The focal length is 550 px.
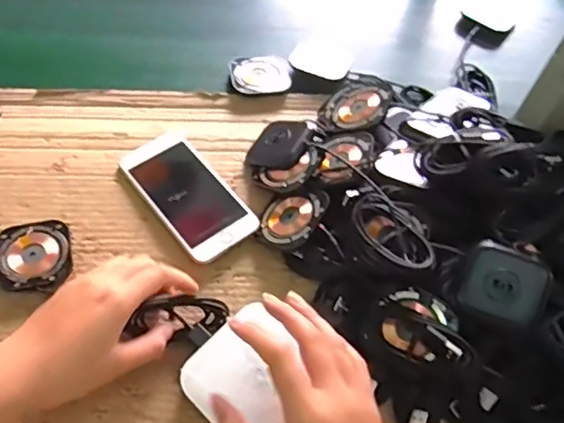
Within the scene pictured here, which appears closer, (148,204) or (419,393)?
(419,393)

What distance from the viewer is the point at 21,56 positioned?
0.664m

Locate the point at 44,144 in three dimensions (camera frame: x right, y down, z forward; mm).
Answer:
(-225, -64, 516)

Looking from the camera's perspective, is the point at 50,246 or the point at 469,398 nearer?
the point at 469,398

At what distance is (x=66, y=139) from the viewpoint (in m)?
0.523

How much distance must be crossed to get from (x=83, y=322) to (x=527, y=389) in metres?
0.313

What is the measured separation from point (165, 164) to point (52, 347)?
212mm

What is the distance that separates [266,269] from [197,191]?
0.306 ft

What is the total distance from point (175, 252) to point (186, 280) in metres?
0.053

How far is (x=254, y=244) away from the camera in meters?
0.473

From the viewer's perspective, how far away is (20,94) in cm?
55.3

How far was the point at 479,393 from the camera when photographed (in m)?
0.409

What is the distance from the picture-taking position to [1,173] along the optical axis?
49.5cm

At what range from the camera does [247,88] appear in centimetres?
57.1

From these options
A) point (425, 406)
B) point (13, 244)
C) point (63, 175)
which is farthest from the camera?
point (63, 175)

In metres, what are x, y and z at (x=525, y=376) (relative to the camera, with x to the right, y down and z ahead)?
(0.175, 0.118, 0.407)

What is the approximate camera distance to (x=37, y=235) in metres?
0.455

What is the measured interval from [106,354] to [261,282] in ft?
0.477

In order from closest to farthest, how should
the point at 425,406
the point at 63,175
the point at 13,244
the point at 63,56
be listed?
1. the point at 425,406
2. the point at 13,244
3. the point at 63,175
4. the point at 63,56

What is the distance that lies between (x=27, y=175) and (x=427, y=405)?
38.9 centimetres

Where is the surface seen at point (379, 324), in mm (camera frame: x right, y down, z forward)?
(73, 85, 419)

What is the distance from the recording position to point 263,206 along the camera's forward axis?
1.610 feet

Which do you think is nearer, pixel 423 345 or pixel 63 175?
pixel 423 345
